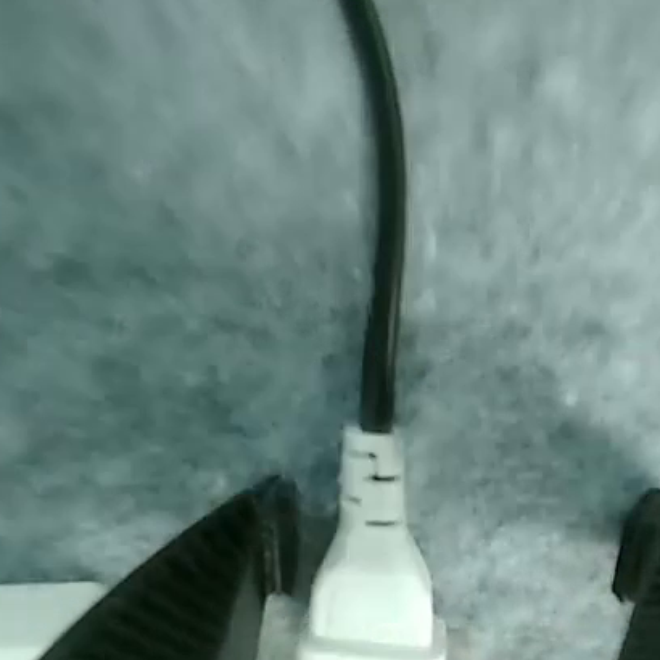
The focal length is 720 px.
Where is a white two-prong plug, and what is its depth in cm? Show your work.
Pixel: (374, 627)
Edge pixels: (317, 575), (431, 600)
Span in pixels = √((431 - 317)² + (600 - 575)²) = 117 px
Actual span ≈ 1.8 cm
Distance from the camera = focal length × actual span / span in pixels = 720 × 1.8 / 117 = 11.1 cm
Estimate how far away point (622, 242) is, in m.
0.108
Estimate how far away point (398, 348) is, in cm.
11.3
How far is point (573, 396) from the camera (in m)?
0.114
